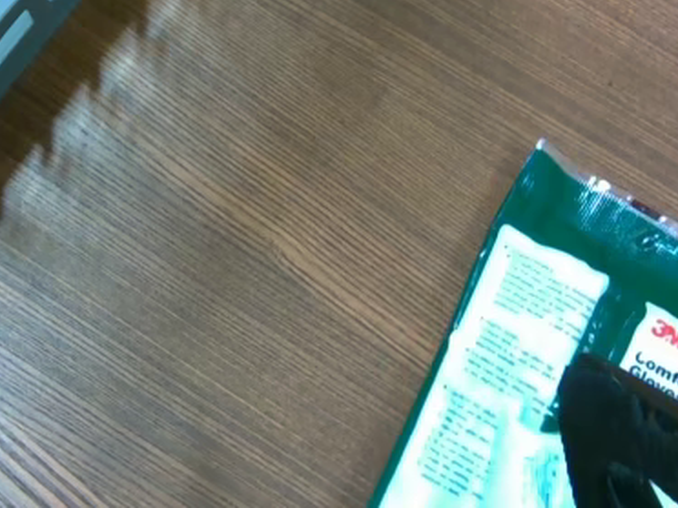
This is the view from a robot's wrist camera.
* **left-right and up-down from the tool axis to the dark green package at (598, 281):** Right by 0.154 m and down by 0.086 m.
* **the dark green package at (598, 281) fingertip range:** 0.231 m.
